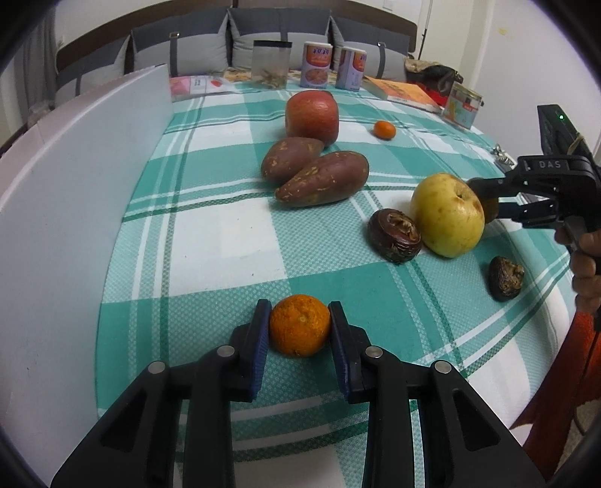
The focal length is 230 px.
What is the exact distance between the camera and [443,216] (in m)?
0.14

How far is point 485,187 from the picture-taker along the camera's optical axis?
6.27 inches

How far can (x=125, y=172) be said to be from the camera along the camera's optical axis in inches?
6.30

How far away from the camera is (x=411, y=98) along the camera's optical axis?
0.47 metres

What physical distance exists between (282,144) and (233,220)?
0.07 meters

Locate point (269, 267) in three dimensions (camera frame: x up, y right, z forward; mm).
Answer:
(-12, -18, 145)

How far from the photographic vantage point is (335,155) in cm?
17.0

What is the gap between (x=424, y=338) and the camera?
120 mm

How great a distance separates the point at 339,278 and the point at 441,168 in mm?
244

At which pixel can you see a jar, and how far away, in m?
[271, 64], 0.379 m

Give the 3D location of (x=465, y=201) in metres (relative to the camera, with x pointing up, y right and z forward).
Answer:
(0.034, 0.123, 0.135)

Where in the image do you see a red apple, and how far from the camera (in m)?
(312, 116), 0.203 m

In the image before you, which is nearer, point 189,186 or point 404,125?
point 189,186

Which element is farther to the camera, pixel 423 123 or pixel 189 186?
pixel 423 123

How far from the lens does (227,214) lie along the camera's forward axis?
170mm

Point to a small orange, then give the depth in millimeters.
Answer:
[384,130], 277 millimeters

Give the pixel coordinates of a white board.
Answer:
(75,188)

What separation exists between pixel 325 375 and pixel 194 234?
12.7 cm

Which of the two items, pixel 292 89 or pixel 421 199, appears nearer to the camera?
pixel 421 199

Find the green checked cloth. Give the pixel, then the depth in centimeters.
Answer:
(225,244), 15.3 centimeters

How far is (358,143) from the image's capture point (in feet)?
0.87

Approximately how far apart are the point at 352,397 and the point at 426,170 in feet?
0.91

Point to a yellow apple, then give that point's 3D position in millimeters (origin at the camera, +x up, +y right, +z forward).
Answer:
(447, 214), at (24, 105, 137)
